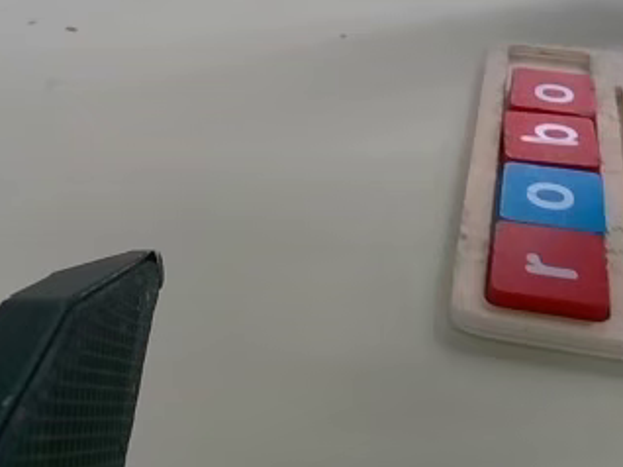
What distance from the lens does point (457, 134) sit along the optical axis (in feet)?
0.893

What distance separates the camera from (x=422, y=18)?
1.133ft

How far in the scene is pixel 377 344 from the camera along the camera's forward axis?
0.198 m

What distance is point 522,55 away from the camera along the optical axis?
0.306 meters

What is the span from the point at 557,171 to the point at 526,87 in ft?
0.172

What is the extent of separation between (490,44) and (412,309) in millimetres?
158

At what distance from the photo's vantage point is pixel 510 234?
207 millimetres

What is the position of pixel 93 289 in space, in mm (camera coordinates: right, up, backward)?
(-22, -6, -81)

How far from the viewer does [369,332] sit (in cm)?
20.1

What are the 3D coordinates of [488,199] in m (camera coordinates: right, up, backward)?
(0.053, 0.010, -0.230)

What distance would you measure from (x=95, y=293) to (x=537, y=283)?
0.137m

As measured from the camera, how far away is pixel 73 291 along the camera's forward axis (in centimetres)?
7.9

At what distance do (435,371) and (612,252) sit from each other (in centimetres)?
6.4

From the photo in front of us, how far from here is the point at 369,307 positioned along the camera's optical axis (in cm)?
20.9

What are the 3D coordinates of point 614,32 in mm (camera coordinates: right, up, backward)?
(133, 89, -331)

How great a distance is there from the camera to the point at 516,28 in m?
0.334
